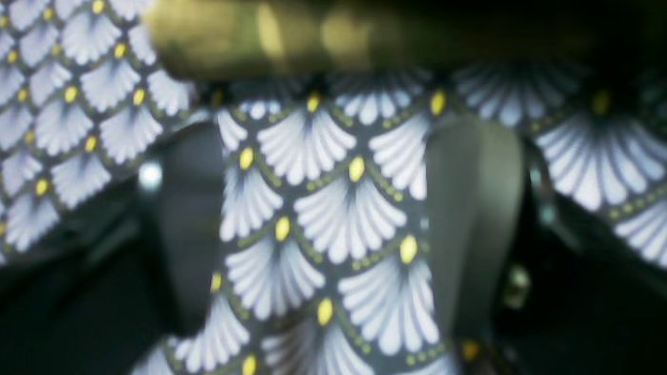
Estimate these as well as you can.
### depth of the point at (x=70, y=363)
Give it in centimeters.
6.8 centimeters.

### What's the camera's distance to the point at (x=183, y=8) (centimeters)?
16.3 centimeters.

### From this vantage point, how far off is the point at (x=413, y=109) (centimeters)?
14.3 centimeters.

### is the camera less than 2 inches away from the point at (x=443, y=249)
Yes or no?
No.

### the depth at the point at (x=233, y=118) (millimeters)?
174 millimeters.

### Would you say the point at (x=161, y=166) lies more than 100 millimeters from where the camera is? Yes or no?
No.

